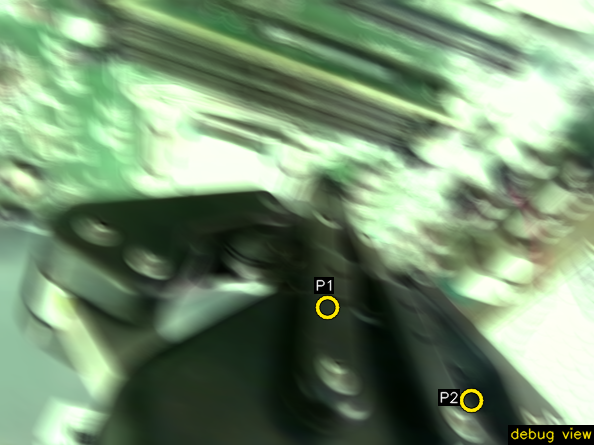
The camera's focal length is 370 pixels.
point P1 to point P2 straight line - 46 mm
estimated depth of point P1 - 77 mm
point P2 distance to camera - 89 mm
